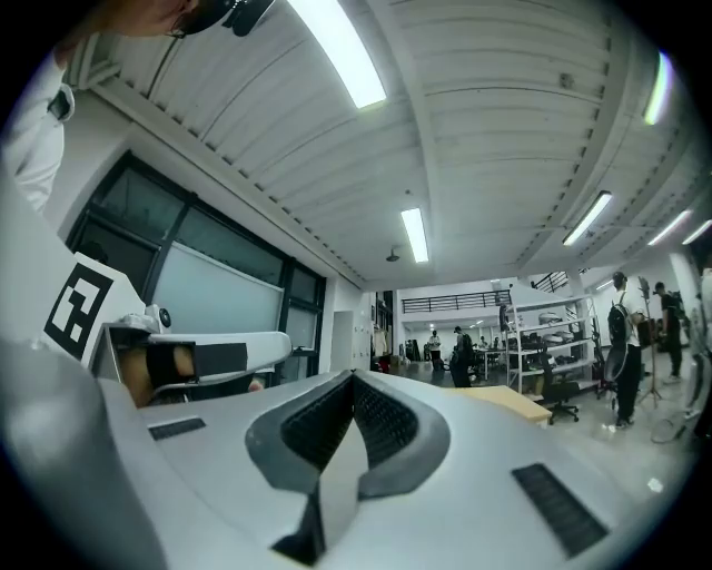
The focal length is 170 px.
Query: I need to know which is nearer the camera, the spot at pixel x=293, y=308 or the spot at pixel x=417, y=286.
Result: That's the spot at pixel x=293, y=308.
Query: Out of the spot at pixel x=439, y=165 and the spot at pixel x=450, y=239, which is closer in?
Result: The nearer one is the spot at pixel x=439, y=165.
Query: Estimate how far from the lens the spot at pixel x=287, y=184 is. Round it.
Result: It's roughly 159cm from the lens.
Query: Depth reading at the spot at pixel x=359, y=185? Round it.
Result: 161cm.
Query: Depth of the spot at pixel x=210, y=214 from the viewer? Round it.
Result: 154cm, roughly.
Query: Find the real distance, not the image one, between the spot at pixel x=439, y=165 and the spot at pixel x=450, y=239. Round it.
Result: About 134cm, straight-line.
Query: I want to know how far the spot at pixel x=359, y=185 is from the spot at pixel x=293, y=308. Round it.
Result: 203cm
